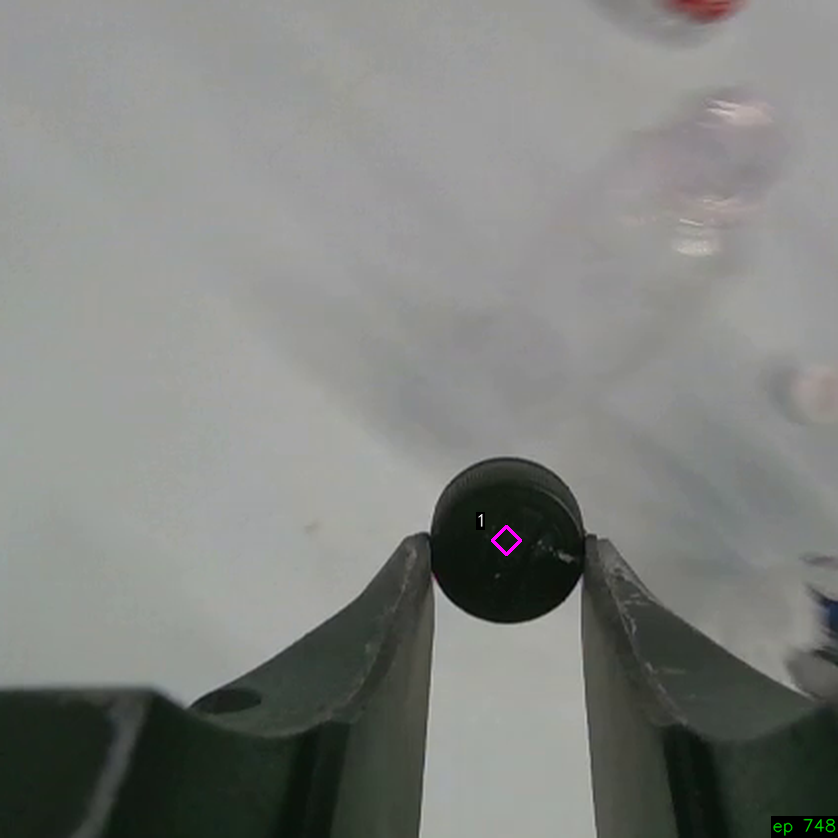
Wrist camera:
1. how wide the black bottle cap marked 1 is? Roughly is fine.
about 3 cm
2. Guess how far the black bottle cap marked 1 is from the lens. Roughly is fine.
about 14 cm
